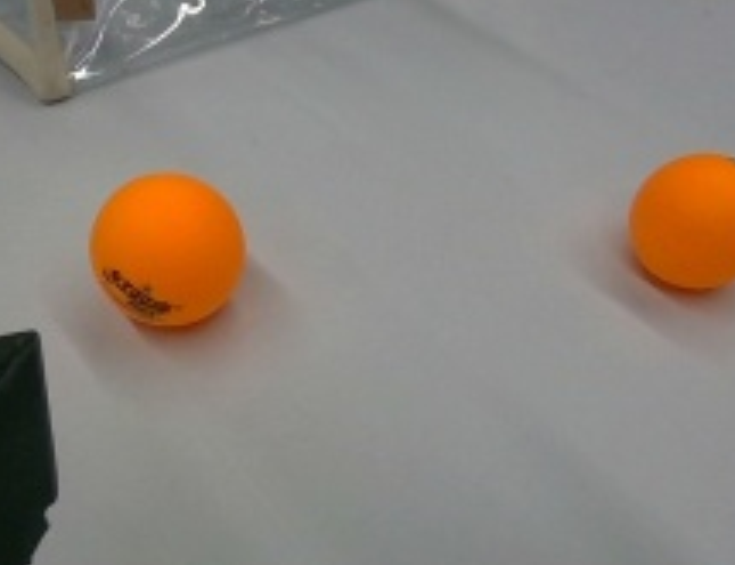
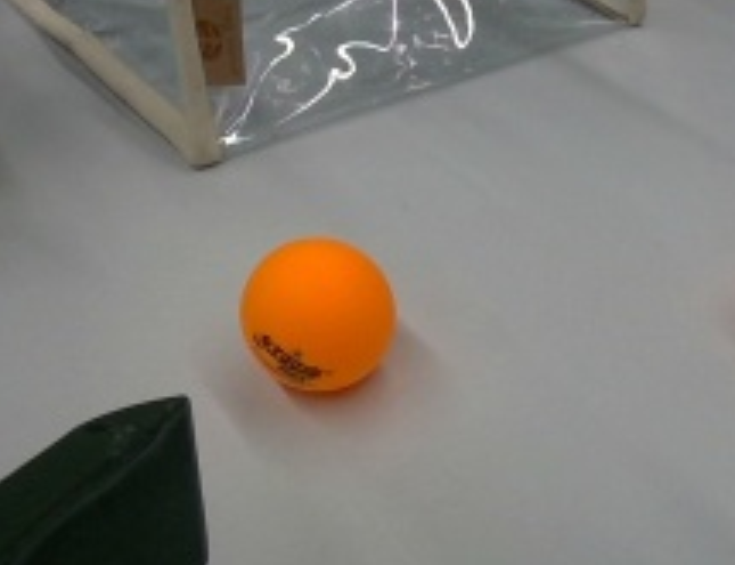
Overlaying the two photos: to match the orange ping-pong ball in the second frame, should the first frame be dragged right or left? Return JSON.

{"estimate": "right"}

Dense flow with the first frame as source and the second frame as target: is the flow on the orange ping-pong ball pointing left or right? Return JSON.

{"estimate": "right"}

